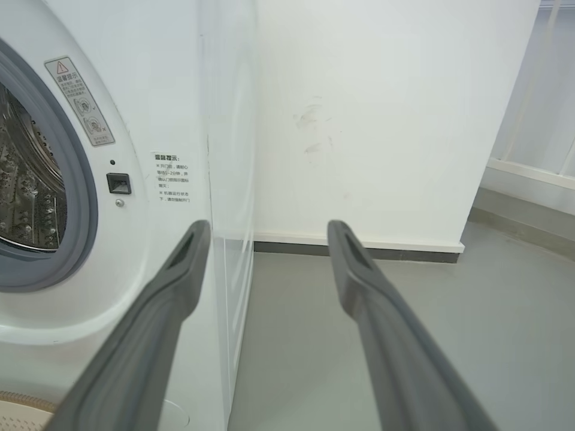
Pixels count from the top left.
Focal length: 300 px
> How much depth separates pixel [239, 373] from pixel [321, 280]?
11.6 inches
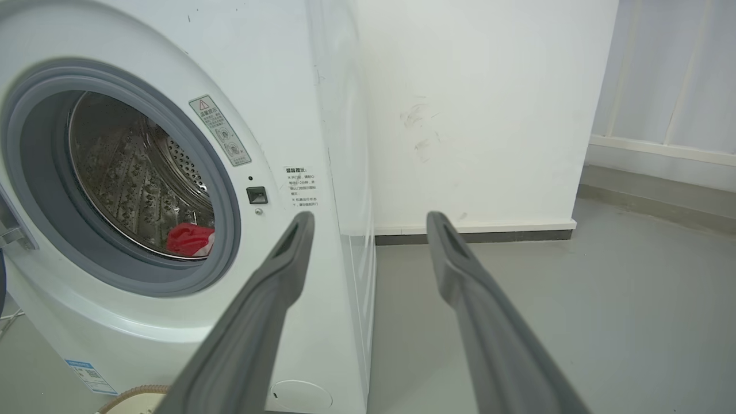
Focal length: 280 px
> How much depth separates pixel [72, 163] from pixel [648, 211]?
25.9 inches
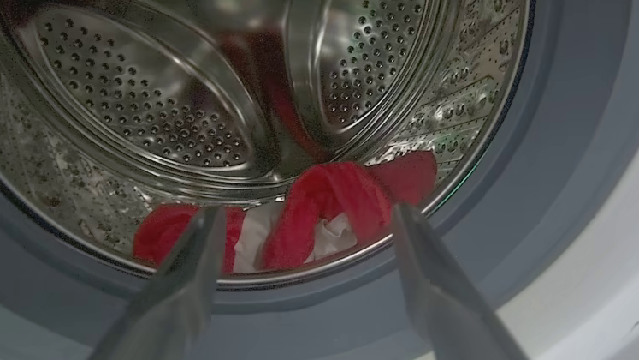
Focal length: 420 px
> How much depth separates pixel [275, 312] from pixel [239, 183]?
13.5 inches
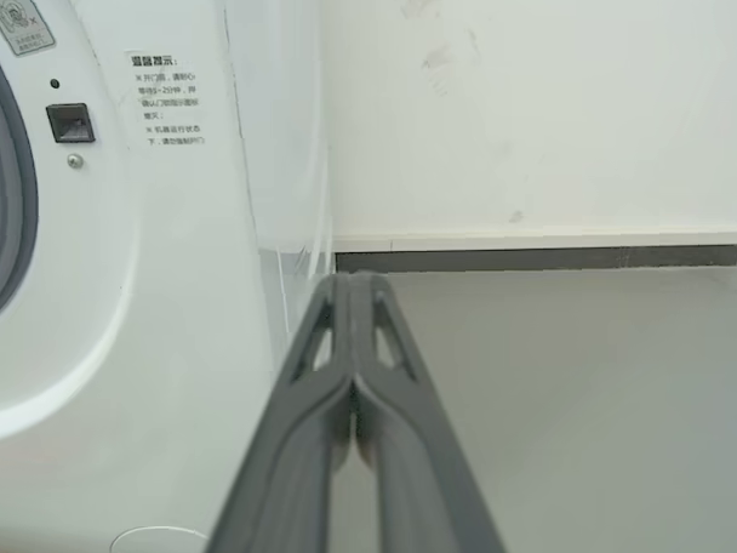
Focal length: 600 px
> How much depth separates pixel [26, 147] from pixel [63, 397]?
3.4 inches
